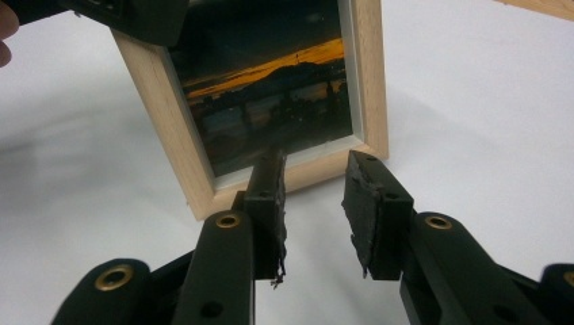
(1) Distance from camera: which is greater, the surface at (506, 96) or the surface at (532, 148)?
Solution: surface at (506, 96)
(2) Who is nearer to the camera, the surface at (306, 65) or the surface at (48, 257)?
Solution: surface at (306, 65)
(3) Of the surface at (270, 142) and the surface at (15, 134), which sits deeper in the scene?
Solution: surface at (15, 134)
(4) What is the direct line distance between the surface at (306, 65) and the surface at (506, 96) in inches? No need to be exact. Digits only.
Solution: 7
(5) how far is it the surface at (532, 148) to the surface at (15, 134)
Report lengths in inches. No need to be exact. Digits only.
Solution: 15
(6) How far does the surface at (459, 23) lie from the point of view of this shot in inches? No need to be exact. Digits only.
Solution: 11
